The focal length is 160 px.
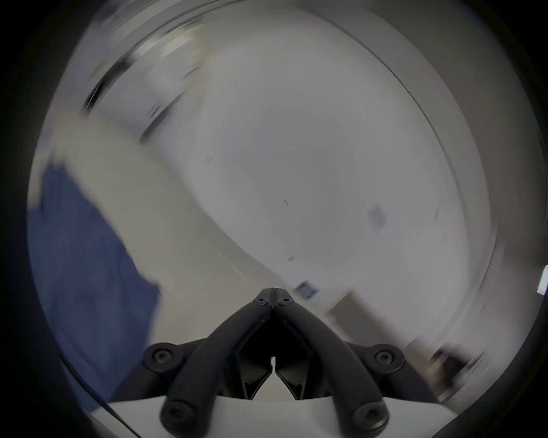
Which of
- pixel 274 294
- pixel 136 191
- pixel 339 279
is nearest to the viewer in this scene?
pixel 274 294

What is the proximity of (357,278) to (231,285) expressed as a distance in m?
1.196

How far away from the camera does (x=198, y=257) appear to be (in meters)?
0.599

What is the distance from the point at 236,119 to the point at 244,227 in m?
0.855

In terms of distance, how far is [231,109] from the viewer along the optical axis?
1.071 metres

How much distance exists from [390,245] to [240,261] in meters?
1.362

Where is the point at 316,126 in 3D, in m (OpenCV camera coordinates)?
(0.331, -0.744, 1.125)

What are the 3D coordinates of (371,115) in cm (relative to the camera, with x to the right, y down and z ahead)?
(91.0, -97.6, 112.8)

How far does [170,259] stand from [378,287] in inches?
69.03

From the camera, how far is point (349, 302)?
115.5cm

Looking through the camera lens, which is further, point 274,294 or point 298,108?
point 298,108

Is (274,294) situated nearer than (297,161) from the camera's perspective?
Yes

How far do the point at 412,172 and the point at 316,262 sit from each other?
136.5 cm

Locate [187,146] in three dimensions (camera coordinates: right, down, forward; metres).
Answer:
(-0.687, -0.579, 1.085)

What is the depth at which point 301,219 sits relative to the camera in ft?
3.955

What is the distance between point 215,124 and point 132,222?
100.7cm

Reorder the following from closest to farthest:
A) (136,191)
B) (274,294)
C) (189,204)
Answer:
(274,294)
(136,191)
(189,204)

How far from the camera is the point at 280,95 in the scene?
1074mm

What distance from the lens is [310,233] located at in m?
1.223

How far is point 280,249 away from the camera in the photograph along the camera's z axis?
121.9 cm

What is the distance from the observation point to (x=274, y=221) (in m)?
1.193

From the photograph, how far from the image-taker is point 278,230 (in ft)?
3.946

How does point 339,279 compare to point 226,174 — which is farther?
point 339,279
